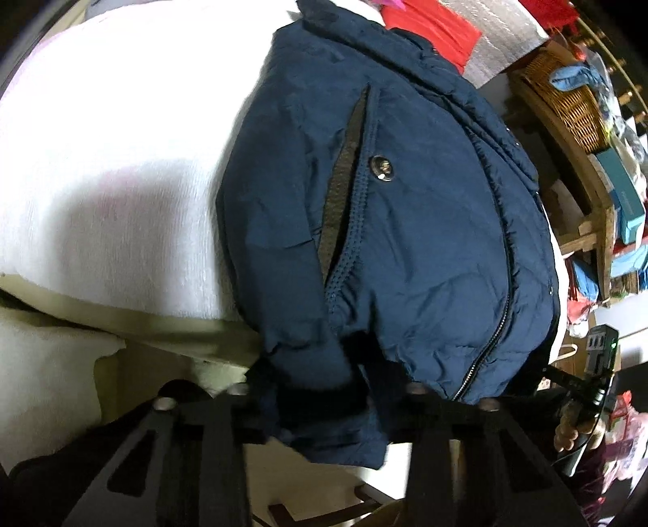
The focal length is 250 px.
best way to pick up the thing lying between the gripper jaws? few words Pinch a fold, lift gently
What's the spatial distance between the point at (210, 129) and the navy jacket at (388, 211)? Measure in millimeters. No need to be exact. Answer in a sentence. The Euclidean distance from the point at (210, 129) to the navy jacket at (388, 211) measures 96 millimeters.
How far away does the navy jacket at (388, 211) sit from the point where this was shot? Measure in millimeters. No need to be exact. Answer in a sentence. Looking through the camera, the navy jacket at (388, 211) is about 114 millimeters away.
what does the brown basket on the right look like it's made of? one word Wicker
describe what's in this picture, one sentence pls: A navy jacket lies on a white-covered surface in front of a black gripper, with a cluttered wooden shelf holding a basket off to the right.
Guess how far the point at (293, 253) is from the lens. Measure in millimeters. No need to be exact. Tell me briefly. The point at (293, 253) is at a depth of 90 millimeters.
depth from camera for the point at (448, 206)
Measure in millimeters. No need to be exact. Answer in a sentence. From the look of it, the point at (448, 206) is 136 millimeters from the camera.
